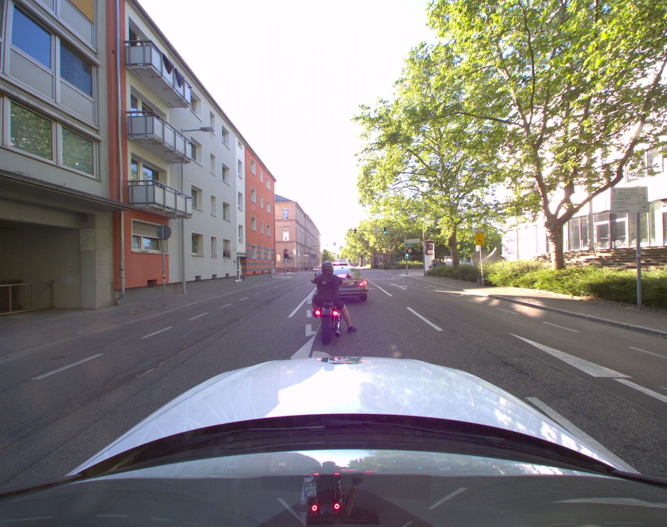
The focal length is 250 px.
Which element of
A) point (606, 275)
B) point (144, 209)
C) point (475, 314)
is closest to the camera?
point (475, 314)

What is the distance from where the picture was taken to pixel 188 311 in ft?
29.7

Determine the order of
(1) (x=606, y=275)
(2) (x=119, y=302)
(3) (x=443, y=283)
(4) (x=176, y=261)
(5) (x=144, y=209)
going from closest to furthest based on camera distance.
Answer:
(1) (x=606, y=275) → (2) (x=119, y=302) → (5) (x=144, y=209) → (4) (x=176, y=261) → (3) (x=443, y=283)

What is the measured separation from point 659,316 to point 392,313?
6654mm

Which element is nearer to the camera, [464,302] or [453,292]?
[464,302]

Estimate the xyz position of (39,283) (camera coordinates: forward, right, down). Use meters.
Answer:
(8.70, -10.40, 0.73)

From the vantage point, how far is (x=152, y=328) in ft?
21.5

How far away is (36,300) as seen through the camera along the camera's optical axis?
867cm

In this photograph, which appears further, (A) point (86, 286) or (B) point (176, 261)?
(B) point (176, 261)

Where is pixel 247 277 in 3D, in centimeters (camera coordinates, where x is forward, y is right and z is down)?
(2291, -830, 137)

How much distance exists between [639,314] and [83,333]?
14339 mm

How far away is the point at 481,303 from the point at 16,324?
14.4m

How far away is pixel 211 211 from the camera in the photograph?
668 inches

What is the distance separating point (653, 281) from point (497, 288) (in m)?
5.71

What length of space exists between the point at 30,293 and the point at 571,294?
2013 centimetres

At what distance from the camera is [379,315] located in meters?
7.24

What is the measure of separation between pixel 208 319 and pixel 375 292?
8.07m

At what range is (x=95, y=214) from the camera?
885 centimetres

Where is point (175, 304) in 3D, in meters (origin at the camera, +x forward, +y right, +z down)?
(10.10, -6.57, 1.70)

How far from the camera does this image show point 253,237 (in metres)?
24.2

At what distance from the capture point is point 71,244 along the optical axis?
9.03 meters

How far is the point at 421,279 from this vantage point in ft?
70.8
